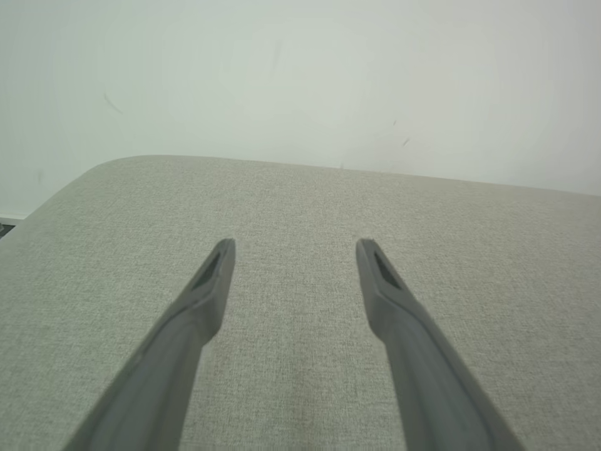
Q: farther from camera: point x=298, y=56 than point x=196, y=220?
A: yes
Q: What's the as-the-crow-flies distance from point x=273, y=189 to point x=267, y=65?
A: That's roughly 28.3cm.
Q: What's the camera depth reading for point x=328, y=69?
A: About 51.9cm from the camera.
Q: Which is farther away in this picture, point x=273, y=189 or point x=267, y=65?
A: Point x=267, y=65, I'd say.
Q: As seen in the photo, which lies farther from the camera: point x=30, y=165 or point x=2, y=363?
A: The farther one is point x=30, y=165.
